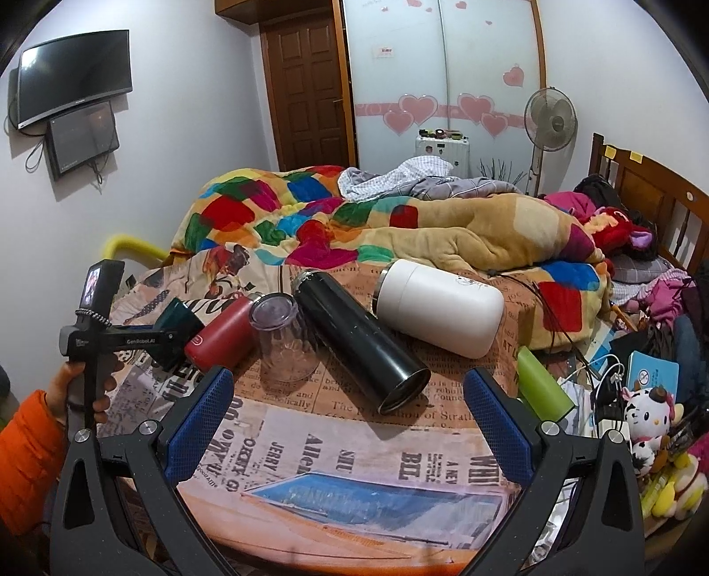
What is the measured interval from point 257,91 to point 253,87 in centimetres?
8.4

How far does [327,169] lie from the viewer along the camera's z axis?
1.076m

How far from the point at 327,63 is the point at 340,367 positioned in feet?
9.241

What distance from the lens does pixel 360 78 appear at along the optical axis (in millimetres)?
1575

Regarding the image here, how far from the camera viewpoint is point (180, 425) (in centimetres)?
7.0

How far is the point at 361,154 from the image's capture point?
1.967 meters

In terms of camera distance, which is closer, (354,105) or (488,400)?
(488,400)

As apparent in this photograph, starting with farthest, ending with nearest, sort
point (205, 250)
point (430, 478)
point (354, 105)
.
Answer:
point (354, 105)
point (205, 250)
point (430, 478)

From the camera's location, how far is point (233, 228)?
72.7 centimetres

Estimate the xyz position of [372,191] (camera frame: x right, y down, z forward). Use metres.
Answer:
(0.097, -0.361, 0.923)

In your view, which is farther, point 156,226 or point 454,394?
point 156,226

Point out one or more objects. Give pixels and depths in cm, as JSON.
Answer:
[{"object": "teal cup", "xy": [175, 317], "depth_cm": 31.3}]

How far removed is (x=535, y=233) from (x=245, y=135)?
2554mm

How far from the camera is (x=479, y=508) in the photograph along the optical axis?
0.165 metres

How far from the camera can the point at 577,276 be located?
1.517 feet

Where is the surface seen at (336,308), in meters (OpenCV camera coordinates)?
(-0.010, 0.016, 0.298)

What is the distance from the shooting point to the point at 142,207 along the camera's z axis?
119.6 centimetres

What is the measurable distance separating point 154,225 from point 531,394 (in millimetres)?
1833
